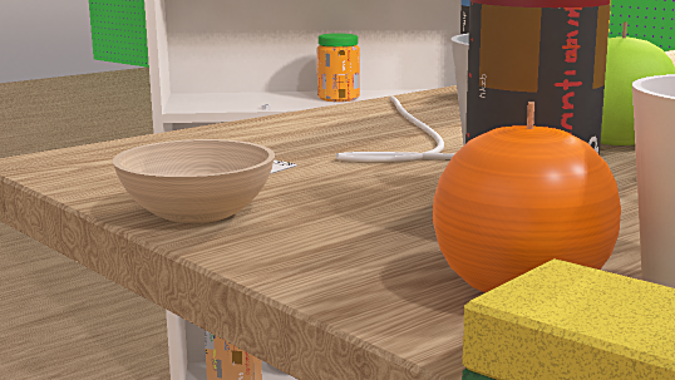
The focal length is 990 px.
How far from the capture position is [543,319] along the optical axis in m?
0.29

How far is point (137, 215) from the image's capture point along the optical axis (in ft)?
1.67

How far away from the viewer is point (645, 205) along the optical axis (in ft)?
1.25

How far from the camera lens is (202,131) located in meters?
0.70

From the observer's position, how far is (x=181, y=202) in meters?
0.47

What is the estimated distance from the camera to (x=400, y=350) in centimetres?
34.5

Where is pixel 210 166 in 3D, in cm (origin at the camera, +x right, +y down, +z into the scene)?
(-6.8, -1.3, 53.6)

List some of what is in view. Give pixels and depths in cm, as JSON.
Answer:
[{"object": "sponge", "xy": [630, 360], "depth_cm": 27.3}, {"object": "bowl", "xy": [197, 190], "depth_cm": 46.7}]

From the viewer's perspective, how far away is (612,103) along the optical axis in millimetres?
614

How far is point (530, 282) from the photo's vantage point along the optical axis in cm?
32.5

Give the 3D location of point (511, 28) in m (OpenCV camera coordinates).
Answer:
(0.072, -0.067, 0.410)
